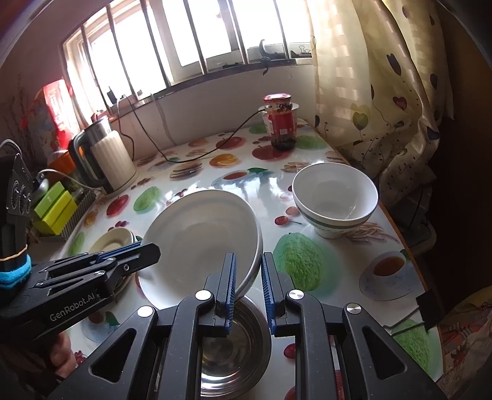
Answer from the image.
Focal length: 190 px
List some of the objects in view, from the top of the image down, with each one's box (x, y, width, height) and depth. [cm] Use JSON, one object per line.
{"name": "glass jar with red lid", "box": [263, 93, 34, 58], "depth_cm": 41.0}
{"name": "electric kettle", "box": [69, 116, 68, 79], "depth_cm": 40.1}
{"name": "stainless steel bowl", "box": [201, 296, 70, 104], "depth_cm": 15.2}

